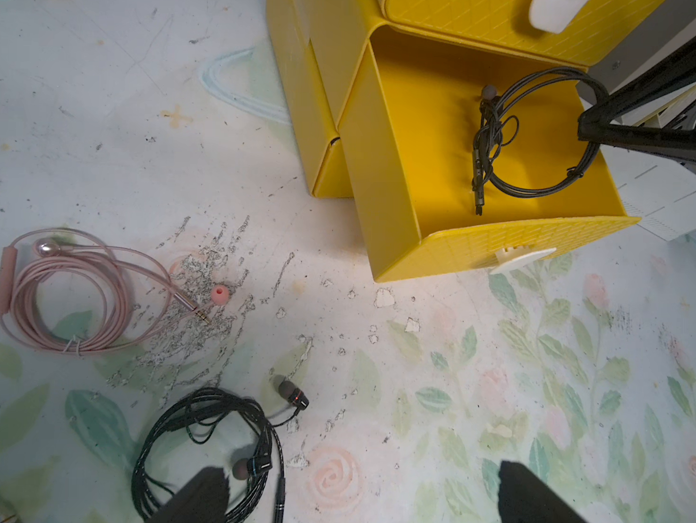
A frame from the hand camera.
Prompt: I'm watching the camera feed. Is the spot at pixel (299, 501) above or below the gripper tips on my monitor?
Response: Below

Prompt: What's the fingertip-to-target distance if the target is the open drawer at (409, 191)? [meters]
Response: ~0.114 m

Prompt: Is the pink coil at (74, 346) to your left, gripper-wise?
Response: Yes

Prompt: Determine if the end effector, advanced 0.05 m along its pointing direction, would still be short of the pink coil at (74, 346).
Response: Yes

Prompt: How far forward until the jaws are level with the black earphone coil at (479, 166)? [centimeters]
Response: ~17.9 cm

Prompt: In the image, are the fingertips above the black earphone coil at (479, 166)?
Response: No

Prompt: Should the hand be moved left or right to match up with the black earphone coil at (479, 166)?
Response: Right

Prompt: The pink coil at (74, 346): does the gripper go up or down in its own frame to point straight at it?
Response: Down

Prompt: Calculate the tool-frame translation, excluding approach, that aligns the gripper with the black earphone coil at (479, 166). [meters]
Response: Right 0.085 m, up 0.058 m

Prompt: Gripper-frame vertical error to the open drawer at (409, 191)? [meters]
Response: Up 0.058 m

